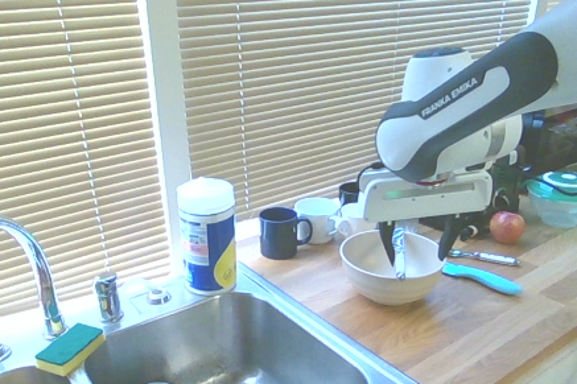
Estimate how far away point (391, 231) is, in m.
0.838
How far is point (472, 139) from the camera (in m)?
0.616
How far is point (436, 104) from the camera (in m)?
0.558
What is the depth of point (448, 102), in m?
0.542
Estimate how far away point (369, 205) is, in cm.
80.3
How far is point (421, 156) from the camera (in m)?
0.599
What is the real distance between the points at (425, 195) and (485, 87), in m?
0.314
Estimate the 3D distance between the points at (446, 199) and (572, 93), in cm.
35.3
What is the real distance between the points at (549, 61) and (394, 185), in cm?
34.7
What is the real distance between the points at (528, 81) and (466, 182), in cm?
34.7
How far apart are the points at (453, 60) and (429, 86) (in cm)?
4.2
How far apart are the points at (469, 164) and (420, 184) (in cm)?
13.2
